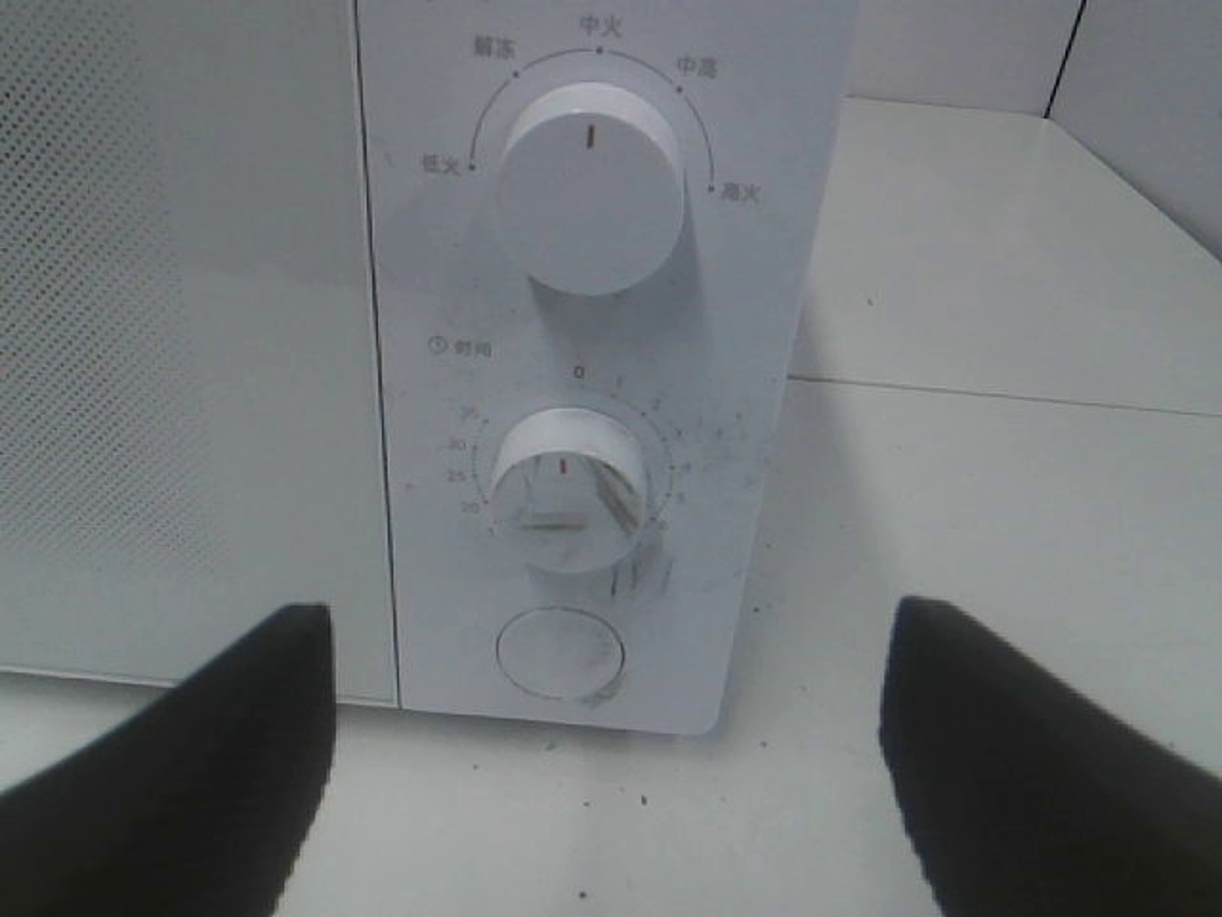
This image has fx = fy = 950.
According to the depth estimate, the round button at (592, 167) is 6.9 in from the camera.
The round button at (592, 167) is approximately 1.4 in in width.
